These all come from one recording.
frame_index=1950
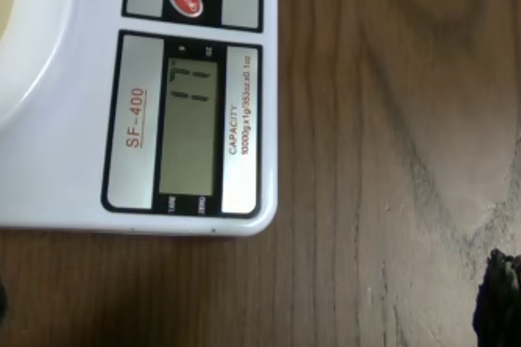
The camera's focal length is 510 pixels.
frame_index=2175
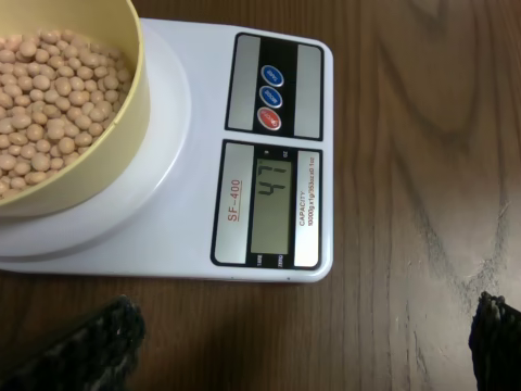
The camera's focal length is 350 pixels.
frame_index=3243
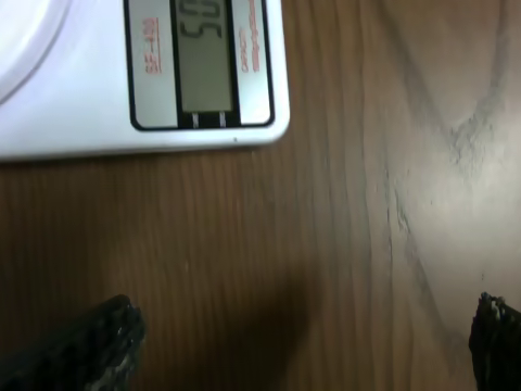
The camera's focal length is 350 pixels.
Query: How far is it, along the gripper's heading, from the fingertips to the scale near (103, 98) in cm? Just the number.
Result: 6.6
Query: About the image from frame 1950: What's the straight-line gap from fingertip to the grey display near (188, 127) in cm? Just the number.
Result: 9.8
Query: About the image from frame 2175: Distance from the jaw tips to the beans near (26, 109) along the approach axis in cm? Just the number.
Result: 8.9
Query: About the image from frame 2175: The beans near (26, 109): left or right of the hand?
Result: left
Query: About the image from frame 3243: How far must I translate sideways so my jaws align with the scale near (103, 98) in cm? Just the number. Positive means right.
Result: -7.9
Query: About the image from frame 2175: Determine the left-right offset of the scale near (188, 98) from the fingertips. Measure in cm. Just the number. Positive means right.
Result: -6.4
